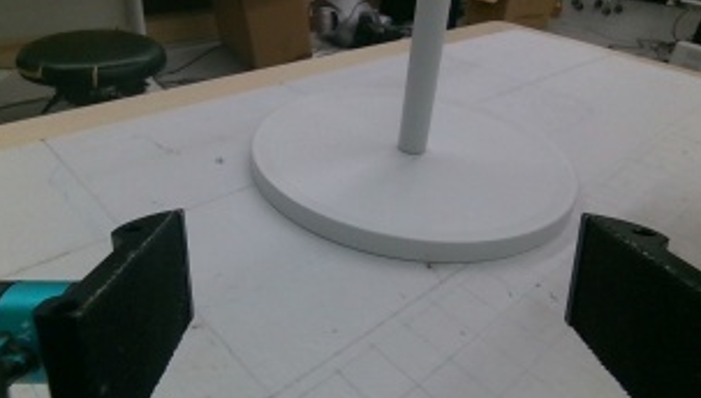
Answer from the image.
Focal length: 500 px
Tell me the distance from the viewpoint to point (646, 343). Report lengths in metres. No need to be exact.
The camera sees point (646, 343) at a depth of 0.08m.

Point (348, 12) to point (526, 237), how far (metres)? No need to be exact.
Going straight from point (348, 12) to point (526, 237) covers 2.41m.

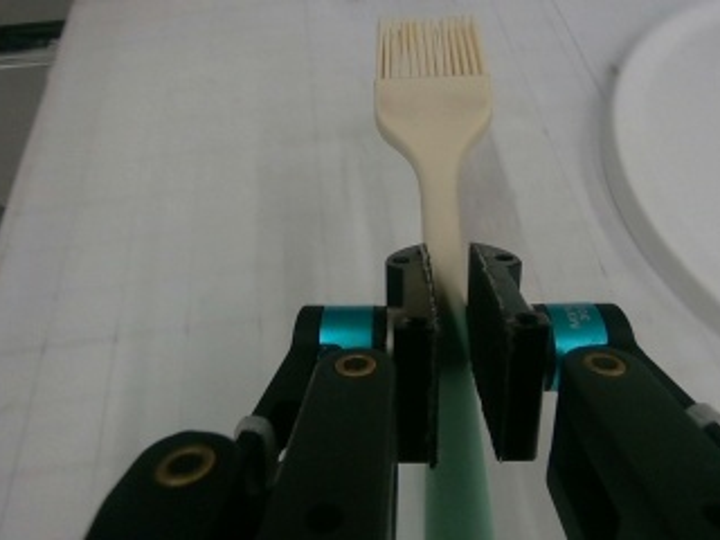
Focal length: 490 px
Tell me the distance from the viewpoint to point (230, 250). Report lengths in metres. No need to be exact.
The camera sees point (230, 250) at a depth of 0.18m.

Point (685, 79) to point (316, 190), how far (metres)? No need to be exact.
Going straight from point (685, 79) to point (316, 190) covers 0.16m.

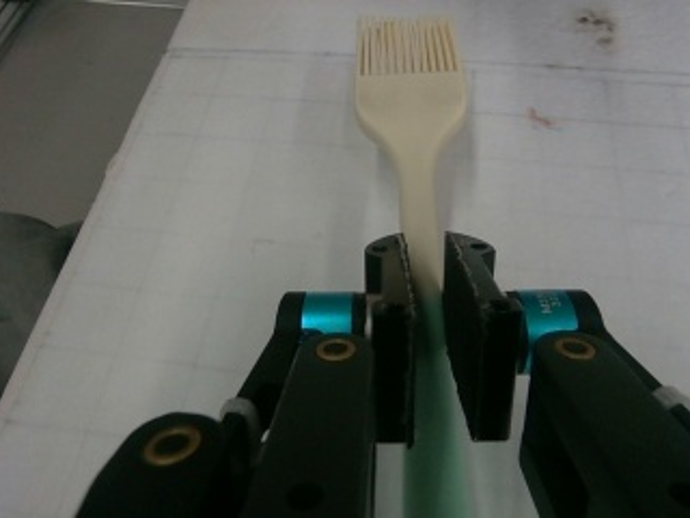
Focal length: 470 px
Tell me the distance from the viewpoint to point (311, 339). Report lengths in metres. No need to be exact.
The camera sees point (311, 339) at a depth of 0.07m.

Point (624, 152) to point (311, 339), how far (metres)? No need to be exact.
Going straight from point (624, 152) to point (311, 339) covers 0.13m.

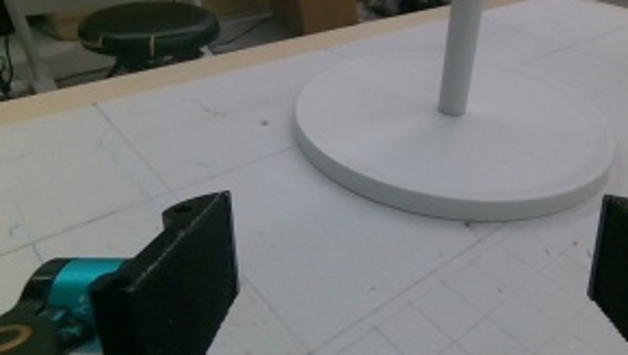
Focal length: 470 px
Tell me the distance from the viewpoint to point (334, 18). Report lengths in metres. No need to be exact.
The camera sees point (334, 18) at a depth of 2.21m.

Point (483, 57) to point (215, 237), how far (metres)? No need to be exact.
Going straight from point (483, 57) to point (215, 237) covers 0.39m.

